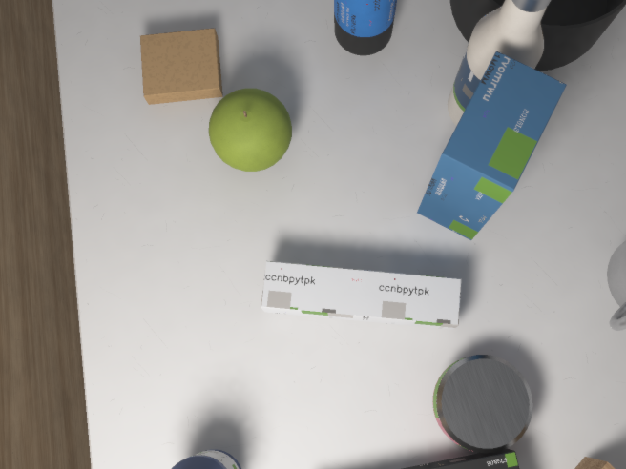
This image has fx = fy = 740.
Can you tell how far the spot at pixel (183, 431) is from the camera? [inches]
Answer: 27.0
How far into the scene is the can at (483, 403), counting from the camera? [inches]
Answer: 25.5
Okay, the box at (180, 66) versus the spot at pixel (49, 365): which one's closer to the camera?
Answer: box at (180, 66)
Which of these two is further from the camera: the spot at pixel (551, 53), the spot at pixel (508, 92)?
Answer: spot at pixel (551, 53)
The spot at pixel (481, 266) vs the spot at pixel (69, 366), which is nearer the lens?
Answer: spot at pixel (481, 266)
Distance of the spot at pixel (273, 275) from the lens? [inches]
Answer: 26.5
